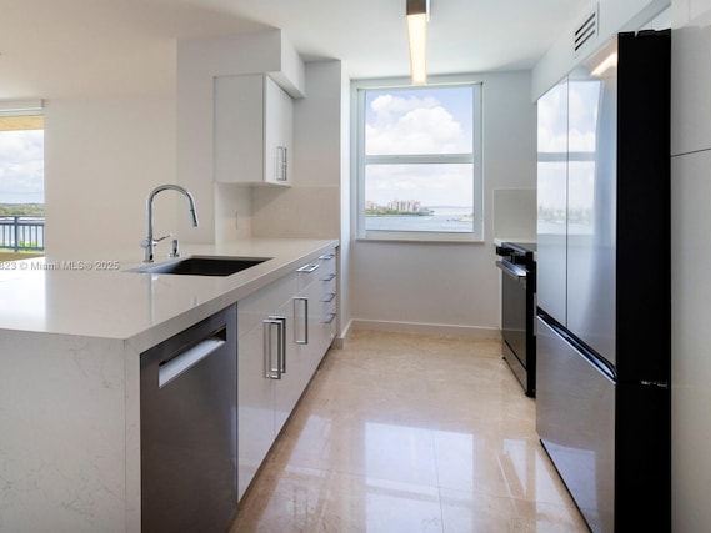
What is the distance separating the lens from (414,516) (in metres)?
1.65

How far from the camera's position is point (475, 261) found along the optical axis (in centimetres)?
410

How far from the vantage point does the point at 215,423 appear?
1.32m

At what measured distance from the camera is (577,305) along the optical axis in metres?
1.63

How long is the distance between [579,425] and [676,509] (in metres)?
0.39

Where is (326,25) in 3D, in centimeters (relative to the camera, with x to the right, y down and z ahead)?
(-20, -167, 298)

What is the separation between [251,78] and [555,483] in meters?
3.04

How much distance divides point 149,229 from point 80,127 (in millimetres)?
3392

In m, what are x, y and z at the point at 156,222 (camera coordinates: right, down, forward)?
(-2.09, -0.46, 4.55)

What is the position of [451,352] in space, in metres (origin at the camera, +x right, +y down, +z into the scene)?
(0.82, 0.74, 3.67)

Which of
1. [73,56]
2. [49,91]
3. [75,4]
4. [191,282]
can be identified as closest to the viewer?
[191,282]

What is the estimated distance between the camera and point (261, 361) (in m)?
1.75

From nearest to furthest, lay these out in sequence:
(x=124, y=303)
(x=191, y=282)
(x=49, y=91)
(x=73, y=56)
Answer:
(x=124, y=303), (x=191, y=282), (x=73, y=56), (x=49, y=91)

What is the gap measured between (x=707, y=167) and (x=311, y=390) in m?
2.36

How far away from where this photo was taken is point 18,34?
9.99 feet

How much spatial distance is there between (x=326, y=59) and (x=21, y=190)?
3.84 meters

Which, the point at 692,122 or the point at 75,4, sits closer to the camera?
the point at 692,122

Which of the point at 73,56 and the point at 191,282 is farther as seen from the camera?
the point at 73,56

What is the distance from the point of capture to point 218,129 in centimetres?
314

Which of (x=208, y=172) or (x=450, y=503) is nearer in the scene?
(x=450, y=503)

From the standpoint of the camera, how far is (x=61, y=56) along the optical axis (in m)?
3.47

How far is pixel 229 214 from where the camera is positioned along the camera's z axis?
347 centimetres

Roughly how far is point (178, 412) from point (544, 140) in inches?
74.1
